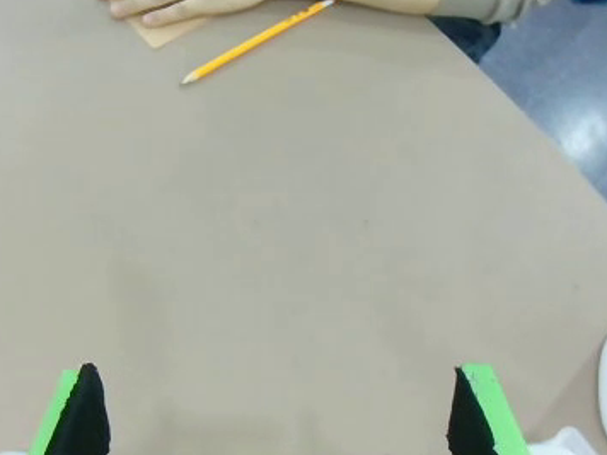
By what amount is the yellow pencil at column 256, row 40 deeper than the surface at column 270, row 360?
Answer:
Around 3.8 inches deeper.
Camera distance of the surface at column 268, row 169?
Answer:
I'd say 20.2 inches.
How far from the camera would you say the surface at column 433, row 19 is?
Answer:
About 31.6 inches.
